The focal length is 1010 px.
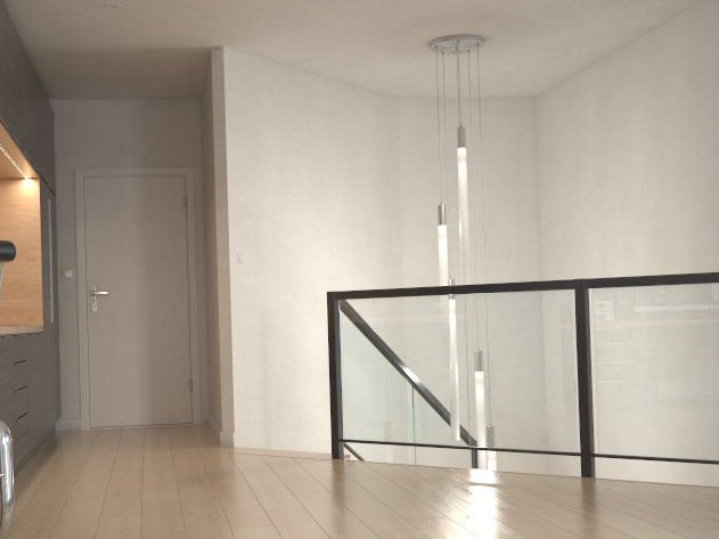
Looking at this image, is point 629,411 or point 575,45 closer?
point 629,411

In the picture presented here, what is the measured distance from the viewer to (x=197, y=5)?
5.92m

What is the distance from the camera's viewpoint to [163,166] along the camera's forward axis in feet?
27.2

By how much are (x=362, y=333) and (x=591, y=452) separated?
4.89ft

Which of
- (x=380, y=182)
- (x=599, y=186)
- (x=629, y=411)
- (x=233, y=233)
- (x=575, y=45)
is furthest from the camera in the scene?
(x=380, y=182)

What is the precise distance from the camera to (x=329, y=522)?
4.13m

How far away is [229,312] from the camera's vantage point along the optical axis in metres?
6.74

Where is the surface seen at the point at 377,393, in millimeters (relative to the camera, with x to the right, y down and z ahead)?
(104, 723, 5889)

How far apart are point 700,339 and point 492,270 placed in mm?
3928

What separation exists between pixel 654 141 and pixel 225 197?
2.89 m

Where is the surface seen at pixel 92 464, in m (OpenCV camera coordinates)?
(-1.61, 1.18, 5.98)

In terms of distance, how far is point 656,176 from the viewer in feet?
22.7

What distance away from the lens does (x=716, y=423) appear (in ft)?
16.0

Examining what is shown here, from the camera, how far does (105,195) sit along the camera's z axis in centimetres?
816

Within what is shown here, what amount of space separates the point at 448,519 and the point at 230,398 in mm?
2840

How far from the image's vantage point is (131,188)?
821 cm

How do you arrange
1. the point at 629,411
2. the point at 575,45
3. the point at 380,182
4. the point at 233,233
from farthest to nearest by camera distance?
the point at 380,182
the point at 575,45
the point at 233,233
the point at 629,411

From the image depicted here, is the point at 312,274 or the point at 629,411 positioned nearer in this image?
the point at 629,411

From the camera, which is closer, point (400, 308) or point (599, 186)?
point (400, 308)

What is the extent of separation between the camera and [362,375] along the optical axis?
595cm

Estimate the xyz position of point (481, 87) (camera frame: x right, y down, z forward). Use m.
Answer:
(0.99, -1.49, 8.43)

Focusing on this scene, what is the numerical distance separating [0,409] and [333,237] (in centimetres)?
353

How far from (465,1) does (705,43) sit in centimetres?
148
